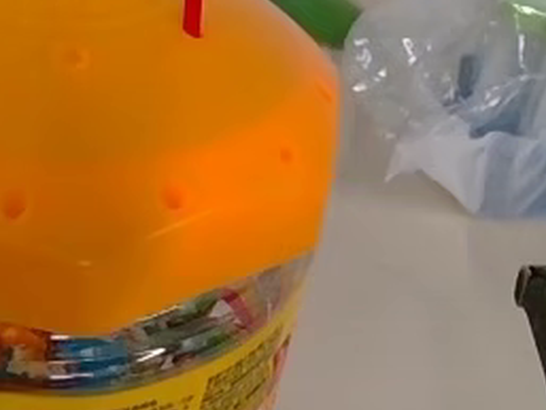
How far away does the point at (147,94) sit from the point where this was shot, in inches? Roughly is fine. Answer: 6 in
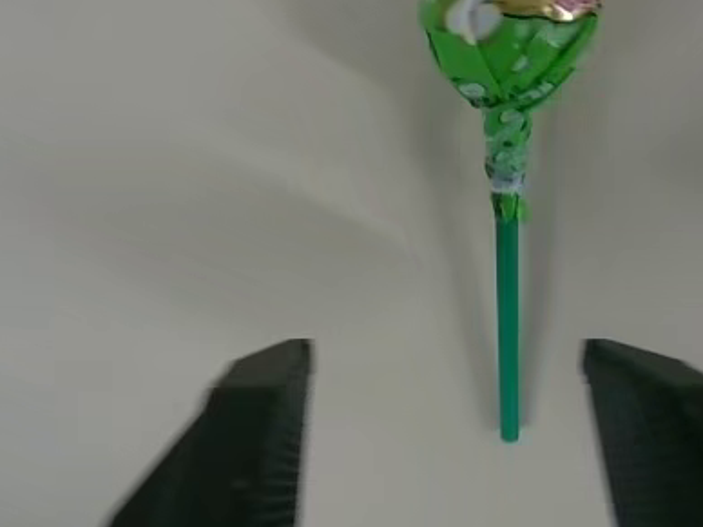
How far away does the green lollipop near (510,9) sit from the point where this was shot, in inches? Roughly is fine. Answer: 4 in
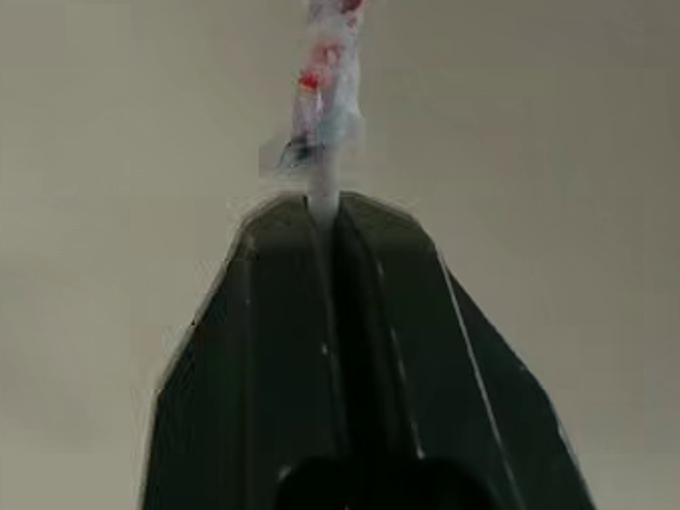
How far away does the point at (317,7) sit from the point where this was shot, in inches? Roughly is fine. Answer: 4 in
